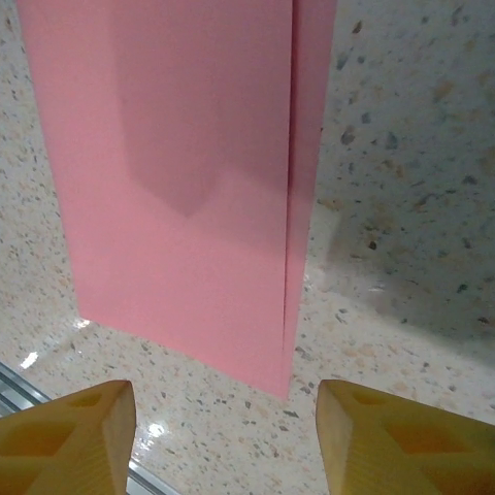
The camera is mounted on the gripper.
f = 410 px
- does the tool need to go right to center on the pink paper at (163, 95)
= No
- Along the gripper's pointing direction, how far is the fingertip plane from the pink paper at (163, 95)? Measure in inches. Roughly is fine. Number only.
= 2
